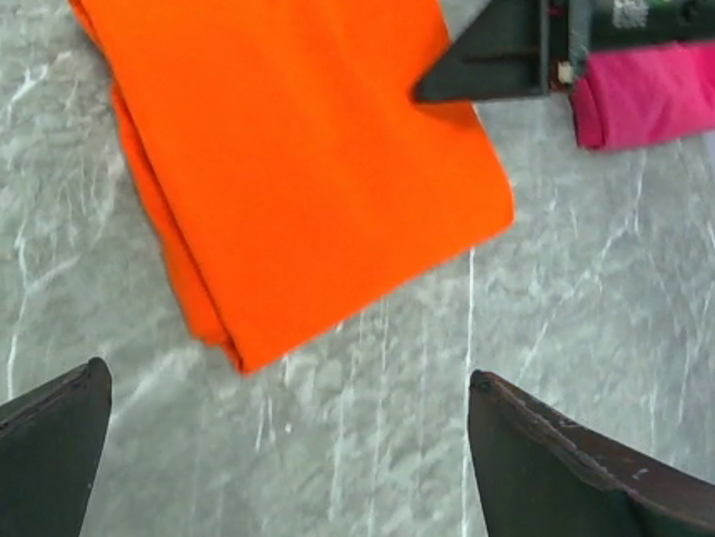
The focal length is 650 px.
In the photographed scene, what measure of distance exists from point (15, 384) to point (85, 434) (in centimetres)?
18.5

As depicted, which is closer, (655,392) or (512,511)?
(512,511)

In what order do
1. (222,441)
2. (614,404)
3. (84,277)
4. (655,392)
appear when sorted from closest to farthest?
(84,277), (222,441), (614,404), (655,392)

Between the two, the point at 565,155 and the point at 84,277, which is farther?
the point at 565,155

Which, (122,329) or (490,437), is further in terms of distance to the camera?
(122,329)

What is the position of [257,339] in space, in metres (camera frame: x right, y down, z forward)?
(-0.052, 0.037, 0.337)

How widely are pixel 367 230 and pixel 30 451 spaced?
0.30 metres

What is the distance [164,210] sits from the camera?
12.88 inches

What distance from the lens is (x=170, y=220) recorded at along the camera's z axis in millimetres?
328

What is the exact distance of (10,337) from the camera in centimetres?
28.7

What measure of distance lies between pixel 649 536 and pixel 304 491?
0.31m

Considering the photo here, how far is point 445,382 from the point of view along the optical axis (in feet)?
1.45

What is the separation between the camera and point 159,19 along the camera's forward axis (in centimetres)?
33.7

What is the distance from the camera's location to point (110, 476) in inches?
11.83

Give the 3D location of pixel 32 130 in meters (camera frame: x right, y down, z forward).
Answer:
(-0.159, -0.067, 0.311)

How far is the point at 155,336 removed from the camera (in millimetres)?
328

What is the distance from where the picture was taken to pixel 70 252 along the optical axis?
1.019 feet

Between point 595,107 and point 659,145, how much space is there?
0.456 feet

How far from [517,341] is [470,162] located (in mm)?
141

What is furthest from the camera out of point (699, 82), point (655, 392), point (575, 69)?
point (699, 82)

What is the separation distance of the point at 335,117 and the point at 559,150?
258 millimetres

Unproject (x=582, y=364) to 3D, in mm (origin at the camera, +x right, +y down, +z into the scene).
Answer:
(181, 78, 536)

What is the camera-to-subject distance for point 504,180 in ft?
1.51
